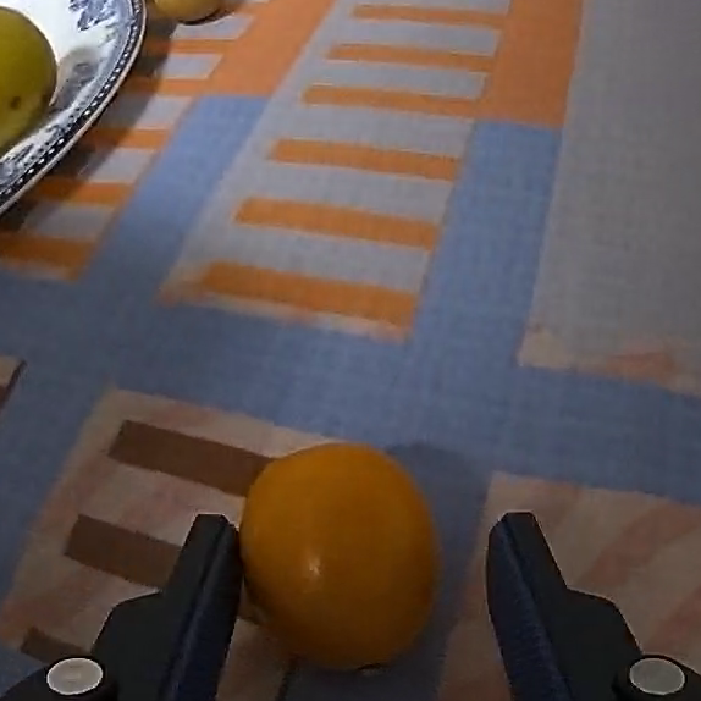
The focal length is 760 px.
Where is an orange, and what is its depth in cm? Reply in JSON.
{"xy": [341, 546], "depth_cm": 10.6}
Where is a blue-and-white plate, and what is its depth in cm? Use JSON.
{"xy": [90, 11], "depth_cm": 25.2}
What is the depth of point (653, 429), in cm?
14.1
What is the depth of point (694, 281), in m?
0.161
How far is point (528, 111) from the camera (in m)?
0.201
